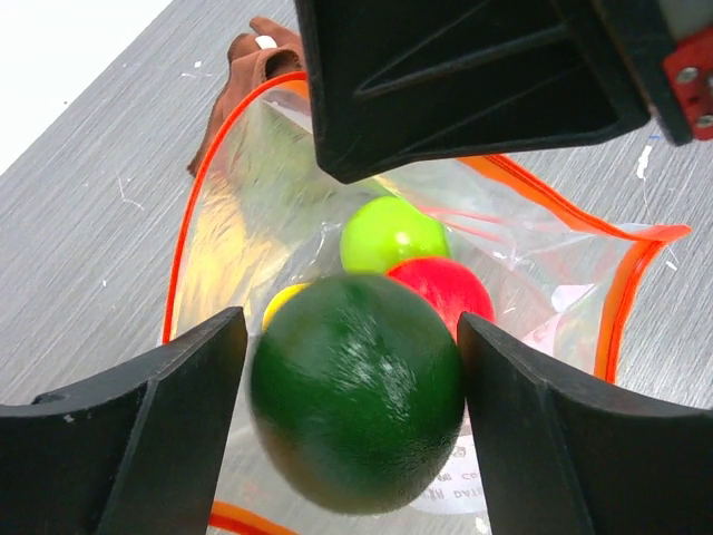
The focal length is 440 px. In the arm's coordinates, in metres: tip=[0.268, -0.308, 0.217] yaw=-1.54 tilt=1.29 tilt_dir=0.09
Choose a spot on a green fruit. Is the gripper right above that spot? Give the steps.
Green fruit: at (358, 389)
Spot straight below the gripper: (350, 319)
Gap right in the image ~ 0.008 m
Gap up in the image ~ -0.027 m
Image right, in the arm's axes = (cos(yaw), sin(yaw)) = (cos(-1.54), sin(-1.54)) = (0.031, -1.000)
Image up, in the arm's axes = (-sin(yaw), cos(yaw)) = (1.000, 0.031)
Move = gap right * image right + gap up * image up = 0.008 * (0.031, -1.000) + (-0.027) * (1.000, 0.031) = (-0.027, -0.009) m
New position = tip + move = (0.268, -0.308) + (-0.027, -0.009) = (0.241, -0.317) m
Distance to move = sqrt((-0.027)**2 + (-0.009)**2) = 0.028 m
Lined up (within 0.02 m)? 0.028 >= 0.02, so no
